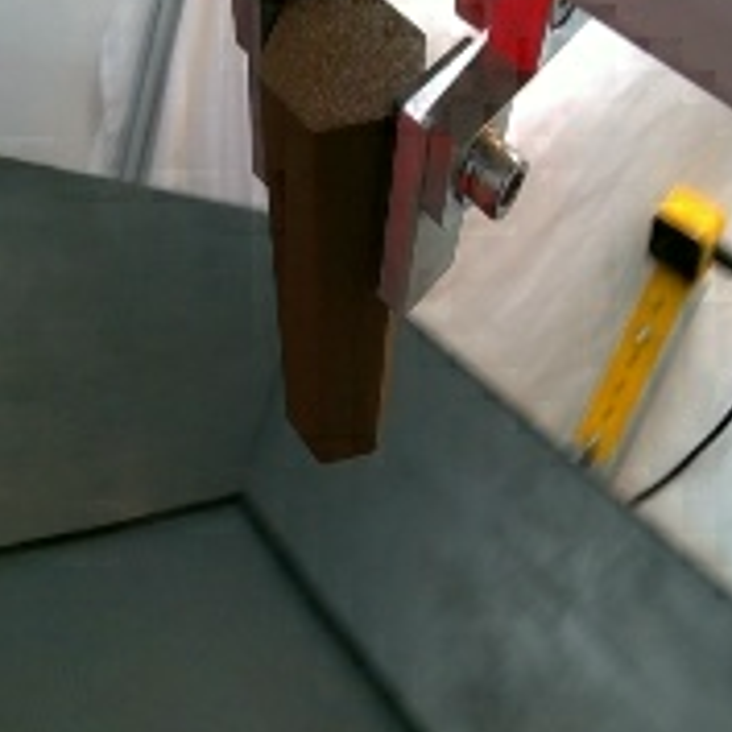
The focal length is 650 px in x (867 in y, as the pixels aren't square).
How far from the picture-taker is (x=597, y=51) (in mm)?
597

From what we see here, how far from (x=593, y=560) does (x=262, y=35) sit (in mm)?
446

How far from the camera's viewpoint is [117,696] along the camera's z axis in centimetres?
37.6

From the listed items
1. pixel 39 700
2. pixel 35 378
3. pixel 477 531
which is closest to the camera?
pixel 39 700

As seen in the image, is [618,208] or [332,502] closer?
[332,502]

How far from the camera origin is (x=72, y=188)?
47.5 cm

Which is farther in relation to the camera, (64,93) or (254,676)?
(64,93)

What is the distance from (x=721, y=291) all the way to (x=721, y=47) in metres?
0.568

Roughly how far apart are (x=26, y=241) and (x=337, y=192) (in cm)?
40.0

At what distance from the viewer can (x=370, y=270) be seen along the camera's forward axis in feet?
0.454

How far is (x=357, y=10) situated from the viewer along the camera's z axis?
12.9cm

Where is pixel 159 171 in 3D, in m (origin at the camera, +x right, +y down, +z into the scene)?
(-0.320, -0.226, 0.971)

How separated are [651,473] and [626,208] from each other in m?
0.177

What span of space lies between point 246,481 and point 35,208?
243mm

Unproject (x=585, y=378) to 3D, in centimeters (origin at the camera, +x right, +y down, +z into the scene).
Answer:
(19.8, 0.8, 61.0)

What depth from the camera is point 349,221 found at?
127mm

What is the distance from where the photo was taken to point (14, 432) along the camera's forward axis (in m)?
0.416

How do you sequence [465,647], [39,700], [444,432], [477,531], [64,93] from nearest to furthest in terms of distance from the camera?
[39,700]
[465,647]
[477,531]
[444,432]
[64,93]

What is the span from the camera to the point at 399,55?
0.124 meters

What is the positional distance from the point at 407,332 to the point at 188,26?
0.559 metres

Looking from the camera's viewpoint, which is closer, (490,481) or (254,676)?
(254,676)

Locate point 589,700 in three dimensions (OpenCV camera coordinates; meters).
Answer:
(0.150, 0.169, 0.455)

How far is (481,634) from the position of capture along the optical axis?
0.483 metres
